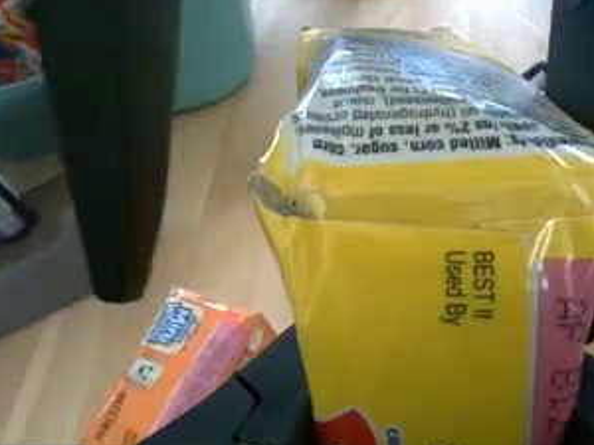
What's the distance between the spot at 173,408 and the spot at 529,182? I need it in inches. Just about 7.5 inches.
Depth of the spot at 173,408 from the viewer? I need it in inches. It's roughly 8.9 inches from the lens.
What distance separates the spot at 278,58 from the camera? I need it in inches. Maybe 20.8 inches.
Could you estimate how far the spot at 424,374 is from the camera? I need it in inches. Somewhere near 2.5 inches.
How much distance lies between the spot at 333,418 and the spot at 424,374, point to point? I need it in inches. 0.4 inches
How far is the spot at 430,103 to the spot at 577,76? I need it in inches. roughly 1.3 inches
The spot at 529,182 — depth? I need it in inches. It's about 2.4 inches away.
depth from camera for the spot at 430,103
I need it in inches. That's 2.9 inches.
